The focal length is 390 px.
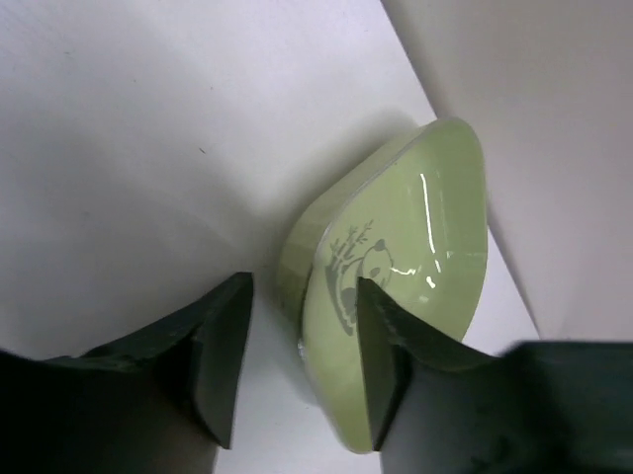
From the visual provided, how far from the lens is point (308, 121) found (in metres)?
0.156

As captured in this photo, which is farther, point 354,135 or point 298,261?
point 354,135

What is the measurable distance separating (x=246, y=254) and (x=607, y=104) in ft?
0.549

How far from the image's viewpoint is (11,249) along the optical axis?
0.096 meters

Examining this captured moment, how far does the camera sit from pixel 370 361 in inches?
4.14

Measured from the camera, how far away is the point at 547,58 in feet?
0.532

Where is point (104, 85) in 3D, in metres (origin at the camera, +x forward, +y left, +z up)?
(0.102, 0.056, 0.041)

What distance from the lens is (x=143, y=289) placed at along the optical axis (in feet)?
0.403

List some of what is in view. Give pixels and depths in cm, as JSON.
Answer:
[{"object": "green plate", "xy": [415, 227], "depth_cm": 19.6}]

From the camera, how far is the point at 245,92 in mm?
133

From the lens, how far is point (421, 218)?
197mm

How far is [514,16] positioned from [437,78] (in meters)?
0.053

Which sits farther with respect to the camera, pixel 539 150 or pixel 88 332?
pixel 539 150

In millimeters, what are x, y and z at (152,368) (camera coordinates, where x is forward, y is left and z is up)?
(64, 27, -21)

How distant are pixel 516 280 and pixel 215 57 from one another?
0.388m

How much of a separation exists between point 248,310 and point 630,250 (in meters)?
0.264

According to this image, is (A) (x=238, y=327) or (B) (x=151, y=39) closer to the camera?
(B) (x=151, y=39)

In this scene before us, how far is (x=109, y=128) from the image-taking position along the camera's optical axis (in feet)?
0.346
